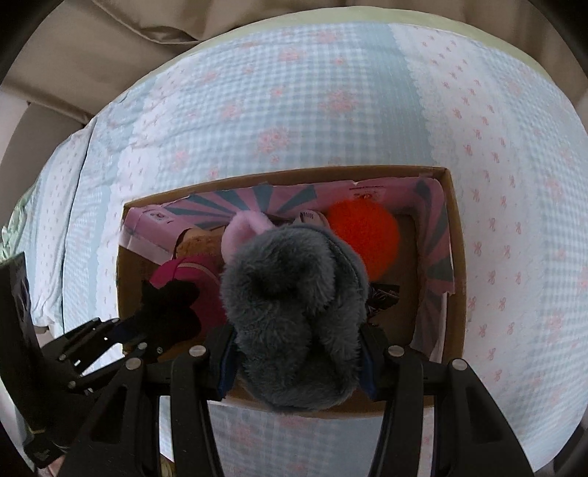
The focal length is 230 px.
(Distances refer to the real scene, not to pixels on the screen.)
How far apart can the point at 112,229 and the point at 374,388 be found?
19.94 inches

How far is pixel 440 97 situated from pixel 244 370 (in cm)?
37.0

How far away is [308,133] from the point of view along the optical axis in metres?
0.256

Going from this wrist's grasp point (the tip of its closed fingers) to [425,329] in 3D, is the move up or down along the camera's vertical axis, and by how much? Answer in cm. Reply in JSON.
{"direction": "down", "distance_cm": 3.2}

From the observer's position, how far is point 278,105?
274mm

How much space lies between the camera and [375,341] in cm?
7.7

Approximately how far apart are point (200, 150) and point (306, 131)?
16.5 centimetres

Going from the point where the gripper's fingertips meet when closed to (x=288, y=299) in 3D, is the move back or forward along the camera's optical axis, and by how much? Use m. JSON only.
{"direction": "back", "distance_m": 0.054}

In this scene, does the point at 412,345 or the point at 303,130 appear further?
the point at 303,130

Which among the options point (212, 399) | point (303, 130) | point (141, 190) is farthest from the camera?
point (141, 190)

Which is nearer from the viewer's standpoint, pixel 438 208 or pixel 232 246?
pixel 438 208

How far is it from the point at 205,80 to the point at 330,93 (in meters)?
0.272

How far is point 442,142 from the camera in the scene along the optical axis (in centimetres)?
20.9

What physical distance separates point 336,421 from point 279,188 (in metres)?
0.258

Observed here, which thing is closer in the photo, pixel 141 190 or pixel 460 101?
pixel 460 101

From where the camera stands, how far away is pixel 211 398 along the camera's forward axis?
6.1cm

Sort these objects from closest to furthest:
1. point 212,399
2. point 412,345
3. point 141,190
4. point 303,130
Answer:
point 212,399, point 412,345, point 303,130, point 141,190

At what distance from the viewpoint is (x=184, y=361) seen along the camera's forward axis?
0.067 meters

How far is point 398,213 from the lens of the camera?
20.8cm

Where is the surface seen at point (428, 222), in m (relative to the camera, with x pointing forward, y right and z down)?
(0.166, 0.113, -0.024)

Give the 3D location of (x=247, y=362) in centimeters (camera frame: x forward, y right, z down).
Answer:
(7.9, -1.8, 4.3)

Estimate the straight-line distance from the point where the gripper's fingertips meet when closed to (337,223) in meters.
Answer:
0.083

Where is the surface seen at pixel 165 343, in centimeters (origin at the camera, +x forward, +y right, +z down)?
(13.1, -9.2, 6.6)

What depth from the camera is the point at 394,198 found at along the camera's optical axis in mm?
170

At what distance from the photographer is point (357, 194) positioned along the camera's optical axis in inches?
6.52

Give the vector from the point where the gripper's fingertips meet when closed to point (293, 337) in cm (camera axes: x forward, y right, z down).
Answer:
(-5.6, -0.1, -0.7)

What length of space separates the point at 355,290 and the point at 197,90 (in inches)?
18.42
